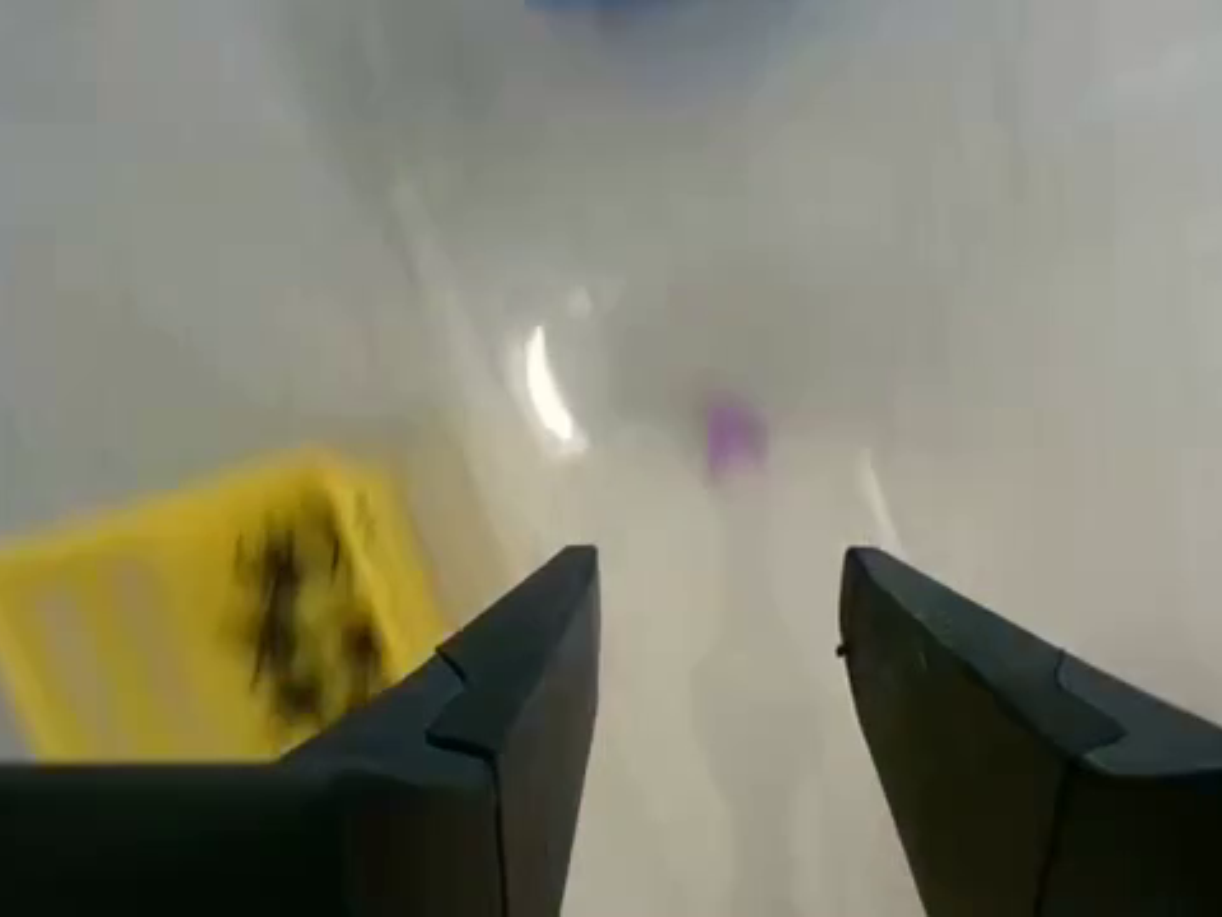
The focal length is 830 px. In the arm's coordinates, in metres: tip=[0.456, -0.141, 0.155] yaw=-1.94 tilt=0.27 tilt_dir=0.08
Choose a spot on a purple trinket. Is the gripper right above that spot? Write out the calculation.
Purple trinket: at (729, 436)
Spot straight below the gripper: (753, 456)
Offset right in the image ~ -0.008 m
Offset up in the image ~ 0.006 m
Image right, in the arm's axes = (cos(yaw), sin(yaw)) = (cos(-1.94), sin(-1.94)) = (-0.361, -0.933)
Image up, in the arm's axes = (-sin(yaw), cos(yaw)) = (0.933, -0.361)
Move = offset right * image right + offset up * image up = -0.008 * (-0.361, -0.933) + 0.006 * (0.933, -0.361) = (0.008, 0.005) m
New position = tip + move = (0.456, -0.141) + (0.008, 0.005) = (0.464, -0.136) m
Length of the move = sqrt(0.008**2 + 0.005**2) = 0.009 m
Lined up (within 0.02 m)? 0.009 < 0.02, so yes
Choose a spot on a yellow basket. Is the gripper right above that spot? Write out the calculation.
Yellow basket: at (210, 599)
Spot straight below the gripper: (753, 456)
Offset right in the image ~ -0.178 m
Offset up in the image ~ -0.050 m
Image right, in the arm's axes = (cos(yaw), sin(yaw)) = (cos(-1.94), sin(-1.94)) = (-0.361, -0.933)
Image up, in the arm's axes = (-sin(yaw), cos(yaw)) = (0.933, -0.361)
Move = offset right * image right + offset up * image up = -0.178 * (-0.361, -0.933) + (-0.050) * (0.933, -0.361) = (0.018, 0.184) m
New position = tip + move = (0.456, -0.141) + (0.018, 0.184) = (0.474, 0.043) m
Length of the move = sqrt(0.018**2 + 0.184**2) = 0.185 m
Lined up (within 0.02 m)? 0.185 >= 0.02, so no
